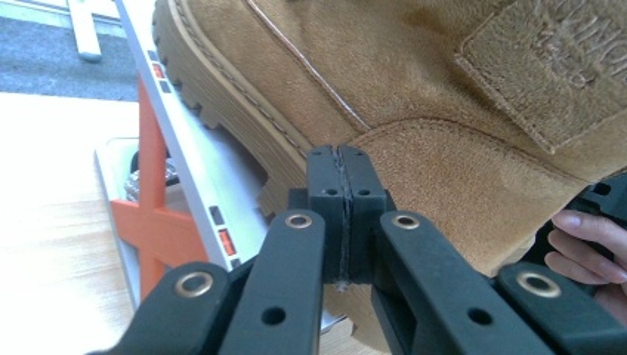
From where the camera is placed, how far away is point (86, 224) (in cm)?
27.2

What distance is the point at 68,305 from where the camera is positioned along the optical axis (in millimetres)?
233

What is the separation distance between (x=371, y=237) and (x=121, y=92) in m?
1.372

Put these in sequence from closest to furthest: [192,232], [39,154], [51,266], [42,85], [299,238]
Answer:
[299,238], [192,232], [51,266], [39,154], [42,85]

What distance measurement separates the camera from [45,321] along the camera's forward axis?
221 millimetres

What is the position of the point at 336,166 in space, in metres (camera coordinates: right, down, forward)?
(0.007, -0.004, 0.104)

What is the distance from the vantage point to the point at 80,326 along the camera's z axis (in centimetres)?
23.0

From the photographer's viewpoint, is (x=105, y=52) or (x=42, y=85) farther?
(x=105, y=52)

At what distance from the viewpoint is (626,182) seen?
209 millimetres

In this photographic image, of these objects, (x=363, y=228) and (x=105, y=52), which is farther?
(x=105, y=52)

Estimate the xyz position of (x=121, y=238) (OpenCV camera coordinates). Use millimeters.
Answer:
(-160, 51, 267)

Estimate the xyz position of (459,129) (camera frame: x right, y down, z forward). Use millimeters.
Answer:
(58, -19, 126)

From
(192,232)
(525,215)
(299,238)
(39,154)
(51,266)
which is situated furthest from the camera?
(39,154)

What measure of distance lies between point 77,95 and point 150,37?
115.4 centimetres

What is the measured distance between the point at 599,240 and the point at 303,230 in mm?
259

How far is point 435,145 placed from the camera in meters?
0.130

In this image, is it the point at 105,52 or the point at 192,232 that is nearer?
the point at 192,232

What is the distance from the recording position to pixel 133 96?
3.965ft

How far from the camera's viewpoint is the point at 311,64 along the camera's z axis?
13.8 cm

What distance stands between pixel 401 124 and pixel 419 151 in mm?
13

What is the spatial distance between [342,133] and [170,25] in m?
0.106

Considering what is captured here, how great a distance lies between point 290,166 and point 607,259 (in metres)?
0.251

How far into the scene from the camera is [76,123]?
323mm
